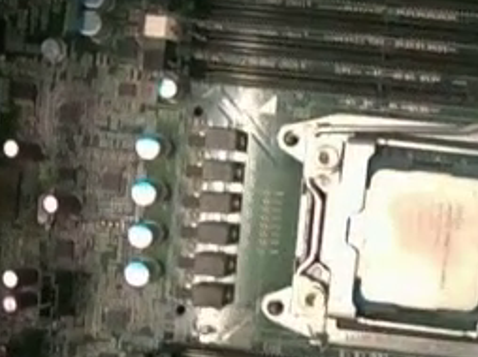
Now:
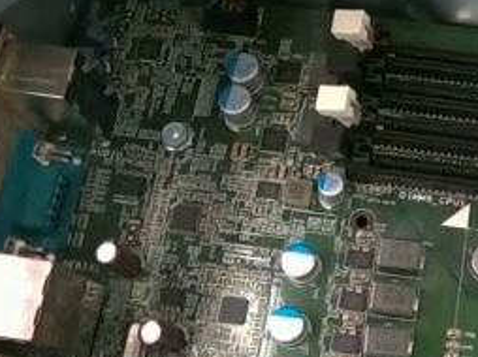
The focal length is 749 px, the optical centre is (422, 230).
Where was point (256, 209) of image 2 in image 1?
[120, 105]
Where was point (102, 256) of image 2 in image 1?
[8, 151]
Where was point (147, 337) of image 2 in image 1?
[48, 207]
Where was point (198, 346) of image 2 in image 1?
[89, 207]
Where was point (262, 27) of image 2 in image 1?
out of view
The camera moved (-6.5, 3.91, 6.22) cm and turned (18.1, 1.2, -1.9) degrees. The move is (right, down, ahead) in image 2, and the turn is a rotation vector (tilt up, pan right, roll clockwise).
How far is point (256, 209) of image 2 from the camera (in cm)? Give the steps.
Same point in image 1: (120, 105)
Lens distortion: small
Corrected for the turn = (120, 105) rotated by (-18.1, -1.2, 1.9) degrees = (103, 333)
Disparity in x = 103 − 256 = -153 px
Pixels from centre = 103 − 422 = -319 px
Depth = (focal length × move right − pixels from centre × move ahead) / disparity = (749 × (-6.5) − (-319) × 6.22) / (-153) = (-4868.5 − (-1984.18)) / (-153) = -2884.32 / (-153) = 18.9 cm
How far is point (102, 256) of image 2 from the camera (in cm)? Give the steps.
Same point in image 1: (8, 151)
Lens distortion: too large to triangulate
Depth by eye ≈ 17.0 cm
